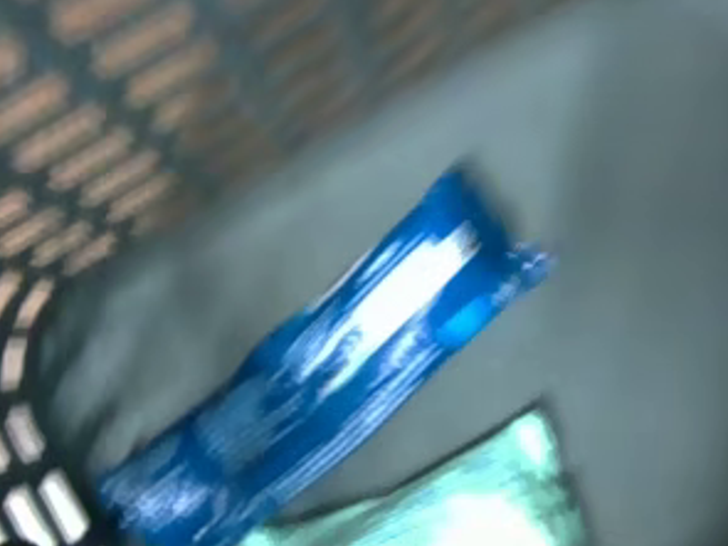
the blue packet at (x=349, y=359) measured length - 18.5 centimetres
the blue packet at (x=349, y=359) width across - 5.5 centimetres
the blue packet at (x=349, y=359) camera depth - 31.5 centimetres
